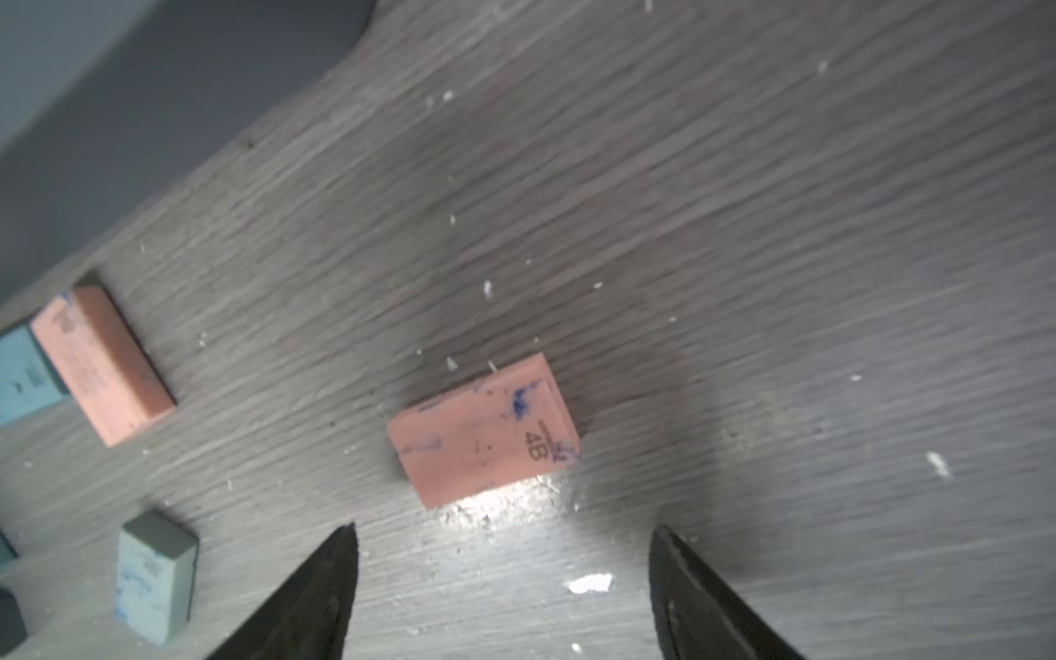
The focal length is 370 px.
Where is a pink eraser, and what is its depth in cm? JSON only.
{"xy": [493, 434], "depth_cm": 9.0}
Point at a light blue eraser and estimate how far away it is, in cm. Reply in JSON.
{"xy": [155, 544], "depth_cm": 13.5}
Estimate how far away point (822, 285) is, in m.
0.075
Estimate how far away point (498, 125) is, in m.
0.083
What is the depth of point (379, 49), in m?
0.085
